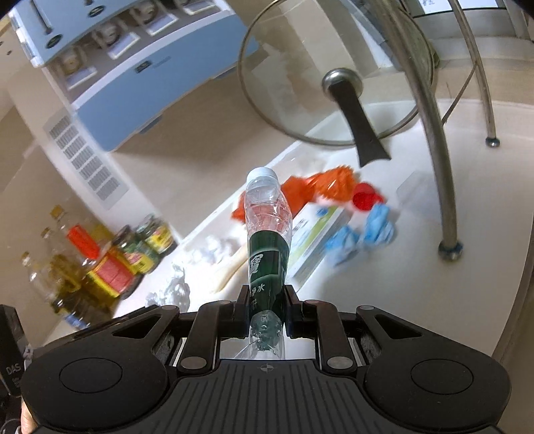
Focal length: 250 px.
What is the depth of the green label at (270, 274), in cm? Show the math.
True size: about 1.8 cm
Edge pixels: (249, 273), (285, 276)
Size in the image = sqrt((285 - 249)^2 + (276 - 273)^2) = 36 px
Distance from the camera = focal length * true size / size in the image = 250 * 1.8 / 36 = 12.5 cm
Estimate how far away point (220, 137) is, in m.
0.43
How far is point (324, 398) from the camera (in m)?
0.04
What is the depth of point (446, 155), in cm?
14.2
